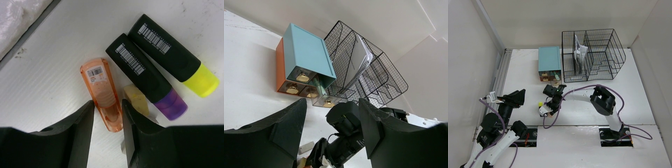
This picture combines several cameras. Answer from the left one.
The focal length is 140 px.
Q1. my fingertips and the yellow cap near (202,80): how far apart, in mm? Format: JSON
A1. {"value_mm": 98}

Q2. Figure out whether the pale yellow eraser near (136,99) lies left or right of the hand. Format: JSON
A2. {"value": "right"}

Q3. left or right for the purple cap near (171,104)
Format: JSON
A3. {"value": "right"}

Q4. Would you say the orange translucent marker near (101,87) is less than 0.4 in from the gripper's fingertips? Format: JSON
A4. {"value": false}

